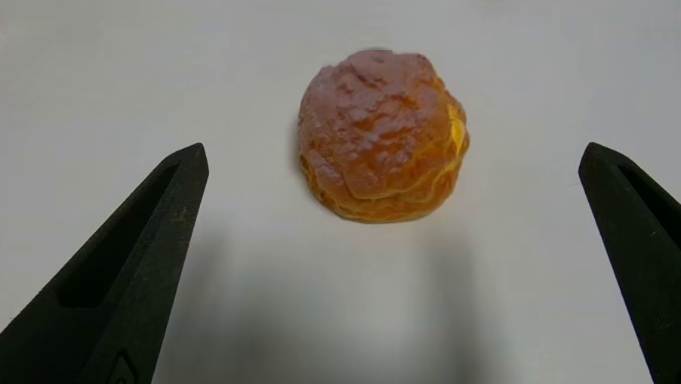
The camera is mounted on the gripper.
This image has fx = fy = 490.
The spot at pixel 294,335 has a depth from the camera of 18.9 cm.
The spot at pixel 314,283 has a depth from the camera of 20.2 cm.
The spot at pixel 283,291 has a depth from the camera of 20.0 cm.
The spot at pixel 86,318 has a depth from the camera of 7.7 cm.
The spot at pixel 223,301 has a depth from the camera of 19.7 cm.
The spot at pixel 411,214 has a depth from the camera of 21.1 cm.
